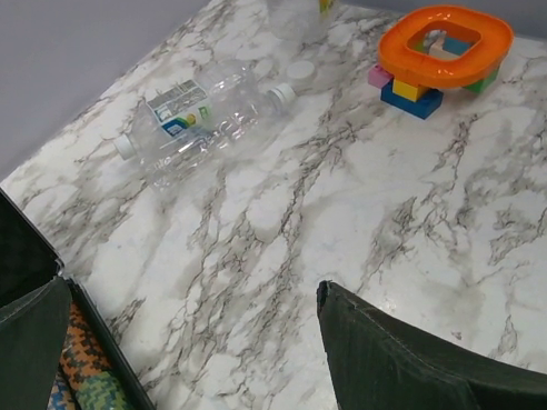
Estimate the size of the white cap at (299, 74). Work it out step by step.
Physical size: about 4.0 cm
Edges: (287, 78), (316, 71)
Size in the image = sqrt((316 - 287)^2 + (78 - 71)^2) = 30 px
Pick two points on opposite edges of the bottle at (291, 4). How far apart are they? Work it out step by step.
Physical size: about 9.0 cm
Edges: (267, 4), (336, 4)
Size in the image = 336 - 267 = 69 px
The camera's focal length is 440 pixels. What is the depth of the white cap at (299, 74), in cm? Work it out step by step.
Depth = focal length * physical size / size in the image = 440 * 4.0 / 30 = 58.7 cm
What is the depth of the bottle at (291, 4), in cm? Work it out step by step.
Depth = focal length * physical size / size in the image = 440 * 9.0 / 69 = 57.4 cm
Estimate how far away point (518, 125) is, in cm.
48.1
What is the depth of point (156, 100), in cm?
54.9
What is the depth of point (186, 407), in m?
0.40
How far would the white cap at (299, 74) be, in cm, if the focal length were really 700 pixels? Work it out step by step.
Depth = focal length * physical size / size in the image = 700 * 4.0 / 30 = 93.3 cm
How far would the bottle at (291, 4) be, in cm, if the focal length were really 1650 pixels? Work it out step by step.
Depth = focal length * physical size / size in the image = 1650 * 9.0 / 69 = 215.2 cm
